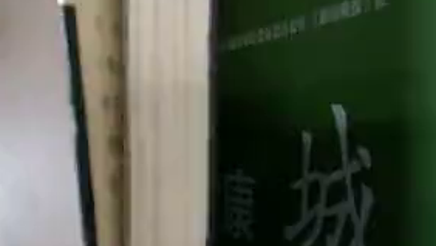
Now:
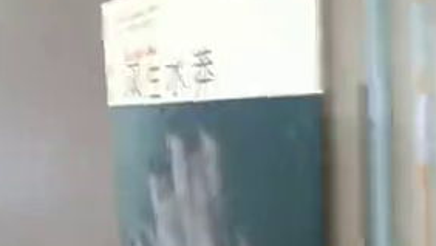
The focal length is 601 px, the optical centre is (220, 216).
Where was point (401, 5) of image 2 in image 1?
out of view
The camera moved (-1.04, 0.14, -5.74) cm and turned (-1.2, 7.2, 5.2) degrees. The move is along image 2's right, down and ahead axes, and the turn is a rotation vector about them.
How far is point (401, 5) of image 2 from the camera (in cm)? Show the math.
Same point in image 1: out of view, so can't triangulate
Depth by eye ≈ 18.9 cm
